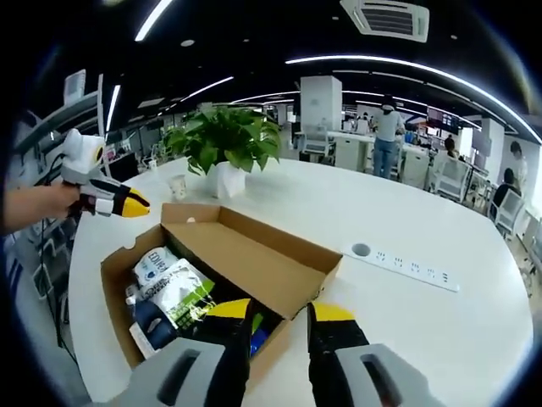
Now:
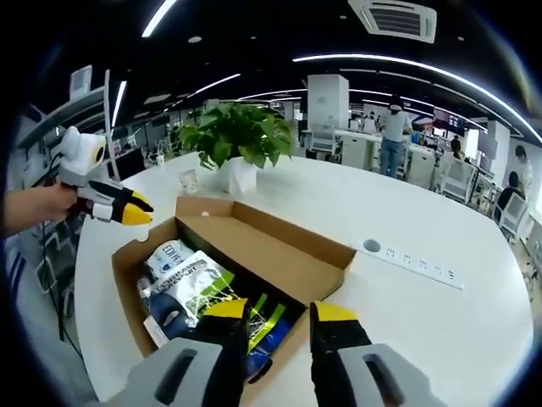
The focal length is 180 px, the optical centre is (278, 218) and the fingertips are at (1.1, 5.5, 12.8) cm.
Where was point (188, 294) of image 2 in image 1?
[170, 302]
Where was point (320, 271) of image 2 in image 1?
[304, 277]
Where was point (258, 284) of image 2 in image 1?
[237, 293]
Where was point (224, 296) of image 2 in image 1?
[205, 303]
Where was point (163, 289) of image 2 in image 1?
[147, 297]
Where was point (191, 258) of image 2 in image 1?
[175, 265]
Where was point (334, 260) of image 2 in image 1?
[319, 265]
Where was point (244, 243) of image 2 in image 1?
[226, 250]
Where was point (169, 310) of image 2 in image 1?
[152, 317]
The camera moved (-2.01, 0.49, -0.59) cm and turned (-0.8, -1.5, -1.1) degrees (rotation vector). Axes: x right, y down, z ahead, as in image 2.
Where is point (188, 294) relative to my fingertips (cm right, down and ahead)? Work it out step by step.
Match in image 1: (170, 302)
Lens distortion: too large to triangulate
Estimated depth ≈ 18.3 cm
Right of the camera ≈ -10.9 cm
Down from the camera ≈ 9.2 cm
Offset = (right, down, depth) - fingertips = (-10.9, 9.2, 18.3) - (1.1, 5.5, 12.8) = (-12.0, 3.7, 5.5) cm
Between the fingers? no
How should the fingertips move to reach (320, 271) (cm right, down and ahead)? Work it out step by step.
Match in image 1: (304, 277)
Lens distortion: too large to triangulate
Estimated depth ≈ 24.7 cm
Right of the camera ≈ 6.0 cm
Down from the camera ≈ 7.7 cm
Offset = (right, down, depth) - fingertips = (6.0, 7.7, 24.7) - (1.1, 5.5, 12.8) = (4.9, 2.2, 11.9) cm
Between the fingers? no
